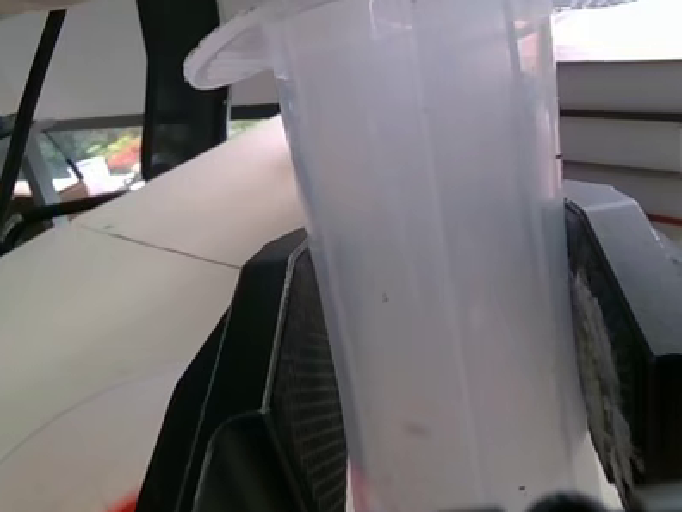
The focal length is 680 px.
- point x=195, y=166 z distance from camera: 696 mm.
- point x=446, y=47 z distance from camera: 73 mm.
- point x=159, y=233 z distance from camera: 559 mm.
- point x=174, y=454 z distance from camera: 64 mm.
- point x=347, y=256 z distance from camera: 82 mm.
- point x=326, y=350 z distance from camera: 90 mm.
